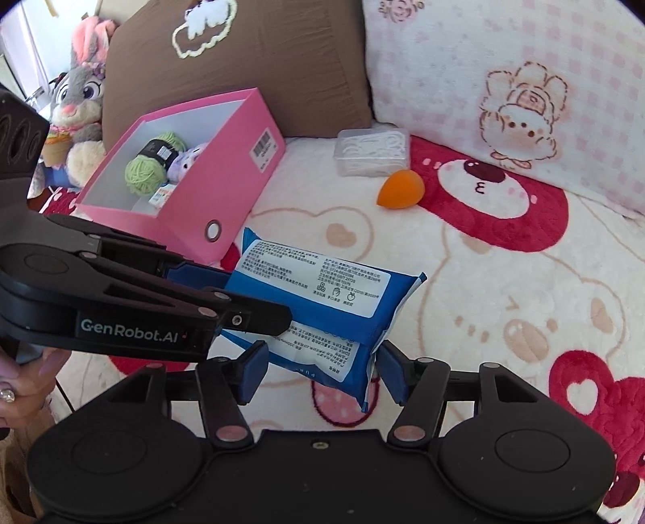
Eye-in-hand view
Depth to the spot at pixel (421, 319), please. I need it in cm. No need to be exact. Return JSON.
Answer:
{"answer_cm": 25}
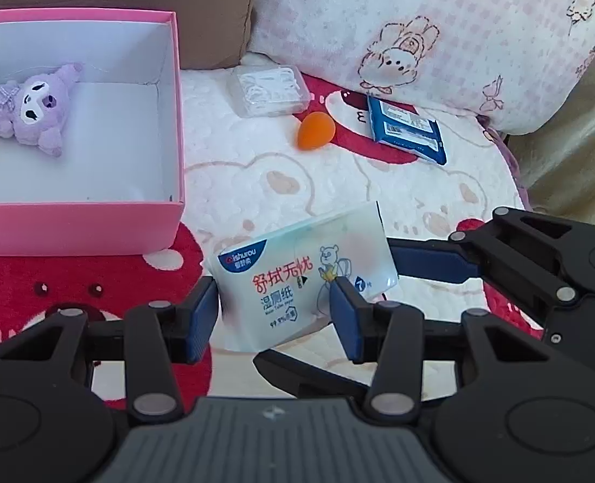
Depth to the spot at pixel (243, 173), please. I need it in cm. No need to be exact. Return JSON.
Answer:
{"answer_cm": 42}
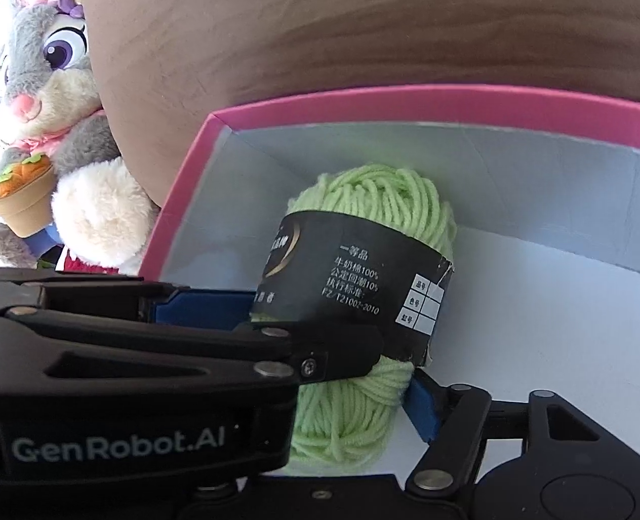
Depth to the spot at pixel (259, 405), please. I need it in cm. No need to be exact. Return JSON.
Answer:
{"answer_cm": 6}
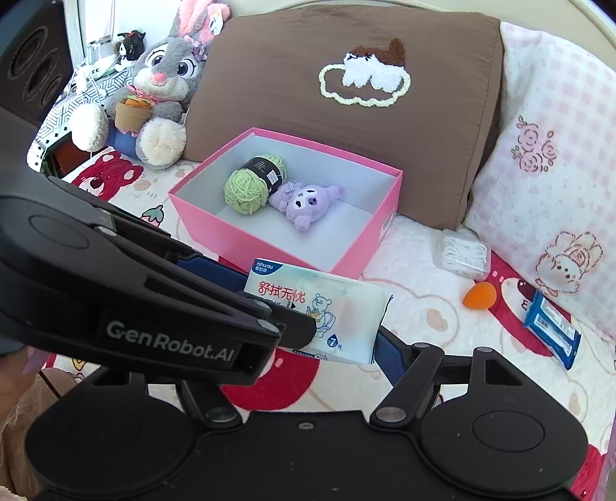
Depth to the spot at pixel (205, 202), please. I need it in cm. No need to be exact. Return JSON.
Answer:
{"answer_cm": 47}
